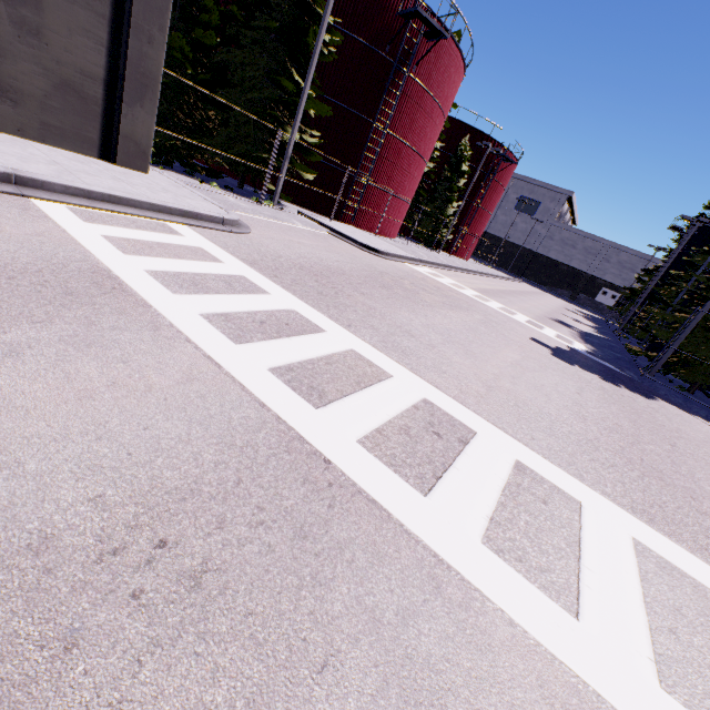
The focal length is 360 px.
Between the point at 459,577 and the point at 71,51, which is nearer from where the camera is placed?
the point at 459,577

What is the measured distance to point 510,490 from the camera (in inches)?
154

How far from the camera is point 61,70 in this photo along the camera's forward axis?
8.66 m

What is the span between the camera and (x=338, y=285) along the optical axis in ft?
29.7

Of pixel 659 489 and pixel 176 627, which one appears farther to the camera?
pixel 659 489

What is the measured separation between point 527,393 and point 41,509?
24.2 ft

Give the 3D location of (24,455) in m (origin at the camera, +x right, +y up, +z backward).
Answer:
(-2.06, -0.63, -2.21)

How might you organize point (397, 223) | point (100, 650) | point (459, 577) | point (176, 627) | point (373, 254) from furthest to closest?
1. point (397, 223)
2. point (373, 254)
3. point (459, 577)
4. point (176, 627)
5. point (100, 650)

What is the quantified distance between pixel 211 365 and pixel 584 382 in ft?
33.5

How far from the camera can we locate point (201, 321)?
4613 millimetres

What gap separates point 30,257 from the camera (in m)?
4.37

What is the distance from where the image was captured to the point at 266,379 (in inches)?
157

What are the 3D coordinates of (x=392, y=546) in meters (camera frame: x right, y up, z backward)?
(0.28, -1.44, -2.67)

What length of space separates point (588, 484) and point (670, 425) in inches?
279

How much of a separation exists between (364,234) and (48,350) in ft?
64.6

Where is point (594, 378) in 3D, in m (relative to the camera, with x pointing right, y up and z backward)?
(7.41, -0.74, -11.01)

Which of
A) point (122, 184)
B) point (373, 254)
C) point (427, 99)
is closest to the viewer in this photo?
point (122, 184)

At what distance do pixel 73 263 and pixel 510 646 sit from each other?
6.12m

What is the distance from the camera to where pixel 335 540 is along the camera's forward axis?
2.52 meters

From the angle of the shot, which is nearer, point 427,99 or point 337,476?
point 337,476

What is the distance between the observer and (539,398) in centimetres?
718

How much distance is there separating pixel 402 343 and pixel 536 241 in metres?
69.0

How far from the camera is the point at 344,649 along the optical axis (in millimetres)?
1949
